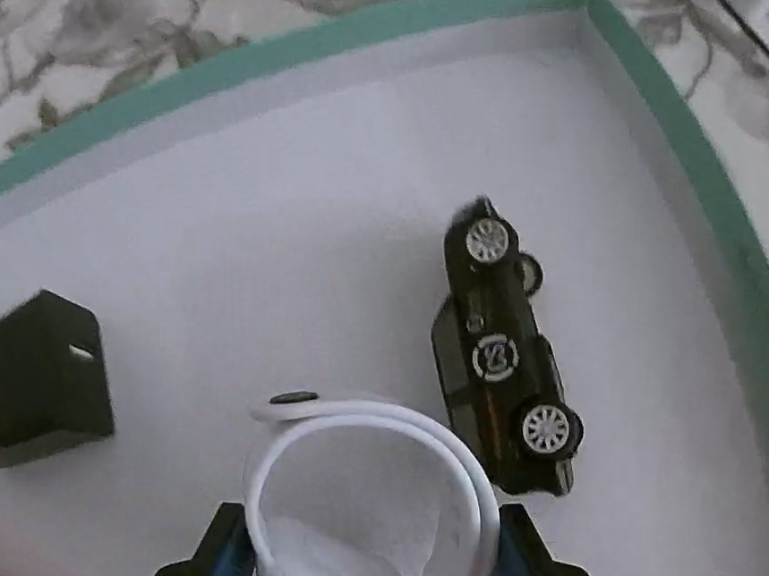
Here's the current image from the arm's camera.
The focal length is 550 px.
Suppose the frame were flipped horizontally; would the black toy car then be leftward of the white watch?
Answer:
yes
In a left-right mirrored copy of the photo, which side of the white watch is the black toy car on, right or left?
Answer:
left
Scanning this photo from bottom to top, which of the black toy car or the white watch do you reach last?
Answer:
the black toy car
